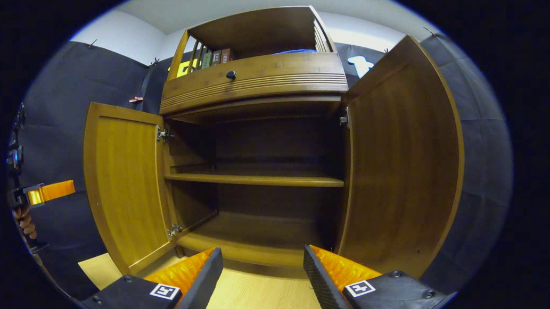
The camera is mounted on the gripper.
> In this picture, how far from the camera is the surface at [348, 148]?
34.3 centimetres
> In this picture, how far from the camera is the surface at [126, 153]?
32.1 centimetres
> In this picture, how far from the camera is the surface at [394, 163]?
17.8 centimetres
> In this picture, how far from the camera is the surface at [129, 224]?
29.1 centimetres
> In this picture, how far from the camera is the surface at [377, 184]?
22.1 centimetres
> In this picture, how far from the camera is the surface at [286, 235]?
60.2 centimetres
